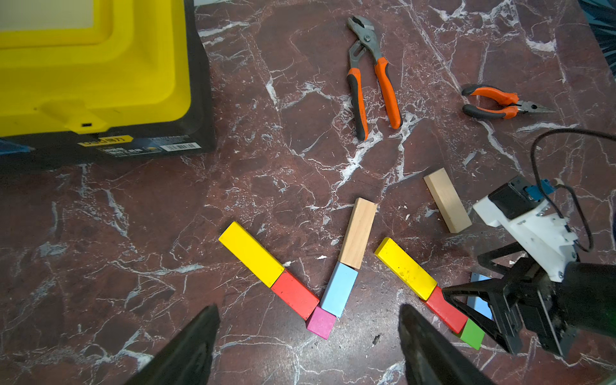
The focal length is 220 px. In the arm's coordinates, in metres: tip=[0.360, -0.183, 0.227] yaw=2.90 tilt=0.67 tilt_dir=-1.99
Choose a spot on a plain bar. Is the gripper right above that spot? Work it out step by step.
Plain bar: at (447, 204)
Spot straight below the gripper: (287, 260)
Offset right in the image ~ 0.238 m
Offset up in the image ~ 0.073 m
Image right, in the arm's axes = (cos(yaw), sin(yaw)) = (cos(2.90), sin(2.90)) = (-0.971, 0.239)
Image up, in the arm's axes = (-sin(yaw), cos(yaw)) = (-0.239, -0.971)
Move = offset right * image right + offset up * image up = 0.238 * (-0.971, 0.239) + 0.073 * (-0.239, -0.971) = (-0.249, -0.014) m
Goal = tip + move = (0.360, -0.183) + (-0.249, -0.014) = (0.111, -0.197) m
Distance to move = sqrt((-0.249)**2 + (-0.014)**2) = 0.249 m
Lined up (within 0.02 m)? 0.249 >= 0.02, so no
